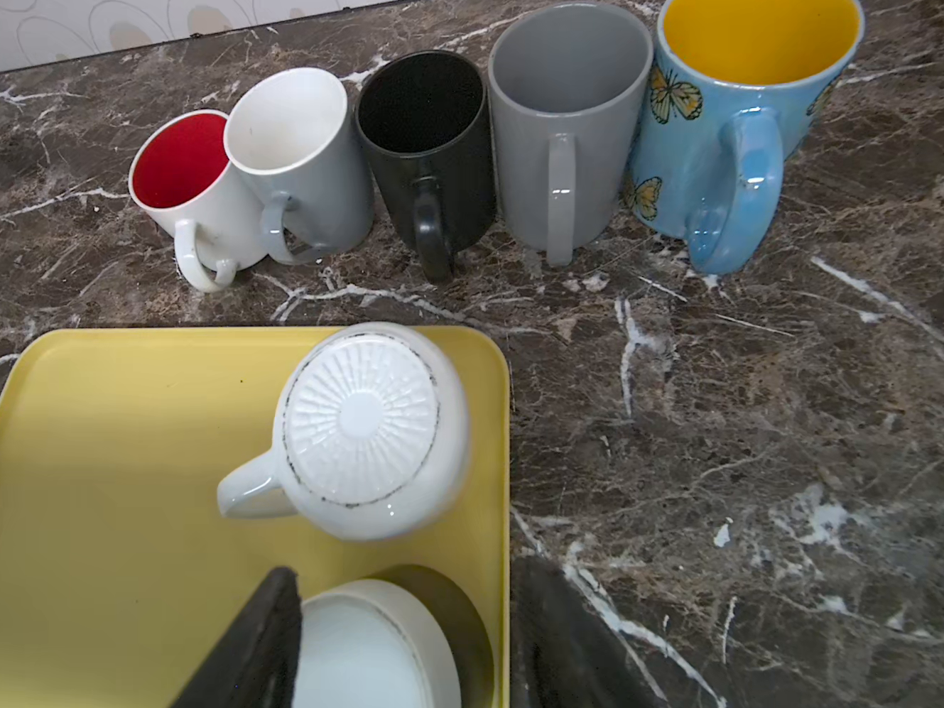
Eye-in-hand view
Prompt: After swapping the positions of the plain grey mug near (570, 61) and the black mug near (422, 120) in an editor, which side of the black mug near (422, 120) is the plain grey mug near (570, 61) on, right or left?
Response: Left

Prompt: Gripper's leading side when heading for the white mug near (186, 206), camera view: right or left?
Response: Left

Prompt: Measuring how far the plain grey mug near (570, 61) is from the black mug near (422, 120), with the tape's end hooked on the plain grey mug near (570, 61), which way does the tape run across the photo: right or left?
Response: Left

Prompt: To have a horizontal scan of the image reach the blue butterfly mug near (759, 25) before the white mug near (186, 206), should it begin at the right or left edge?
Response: Right

